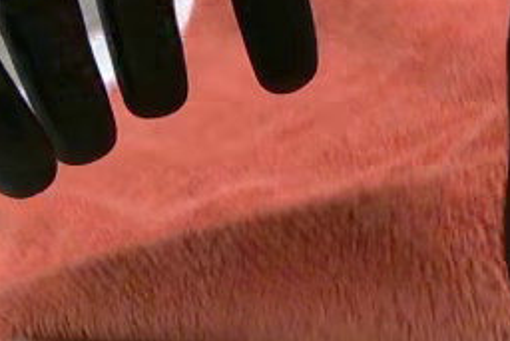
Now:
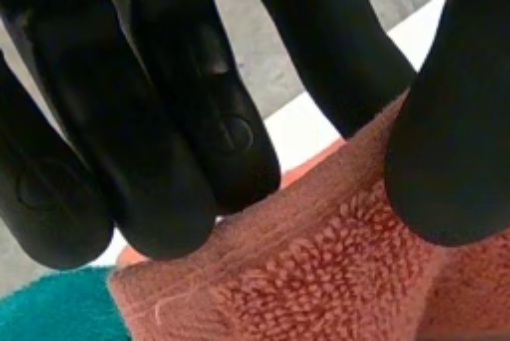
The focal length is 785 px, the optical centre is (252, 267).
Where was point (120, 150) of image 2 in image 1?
moved
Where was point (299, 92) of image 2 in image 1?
hidden
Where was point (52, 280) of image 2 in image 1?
out of view
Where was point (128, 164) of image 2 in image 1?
moved
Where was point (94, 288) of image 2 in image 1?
out of view
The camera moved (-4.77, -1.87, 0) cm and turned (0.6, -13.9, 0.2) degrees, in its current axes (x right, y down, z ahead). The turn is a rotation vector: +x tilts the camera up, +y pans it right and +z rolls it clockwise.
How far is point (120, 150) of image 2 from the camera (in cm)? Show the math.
Match in image 1: it moved, so can't triangulate
Depth by eye ≈ 11.8 cm
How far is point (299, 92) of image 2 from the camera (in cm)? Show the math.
Match in image 1: hidden, so can't triangulate
Depth by eye ≈ 67.8 cm
